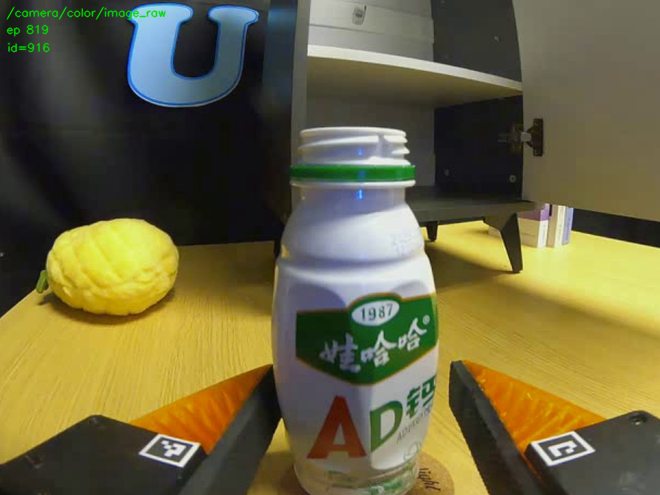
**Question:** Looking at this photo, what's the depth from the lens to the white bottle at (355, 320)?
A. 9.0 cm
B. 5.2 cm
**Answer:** A

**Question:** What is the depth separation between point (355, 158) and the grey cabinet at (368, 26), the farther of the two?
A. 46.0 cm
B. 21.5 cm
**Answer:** A

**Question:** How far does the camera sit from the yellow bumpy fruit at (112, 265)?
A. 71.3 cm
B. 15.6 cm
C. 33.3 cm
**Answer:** C

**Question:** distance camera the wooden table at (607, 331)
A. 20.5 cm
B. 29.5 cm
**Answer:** B

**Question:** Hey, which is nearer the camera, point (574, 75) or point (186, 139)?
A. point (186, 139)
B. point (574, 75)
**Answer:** B

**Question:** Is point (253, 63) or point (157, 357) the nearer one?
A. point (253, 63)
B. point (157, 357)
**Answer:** B

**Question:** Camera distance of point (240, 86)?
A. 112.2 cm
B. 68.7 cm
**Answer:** B

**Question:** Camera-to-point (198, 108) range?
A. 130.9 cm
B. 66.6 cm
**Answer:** B

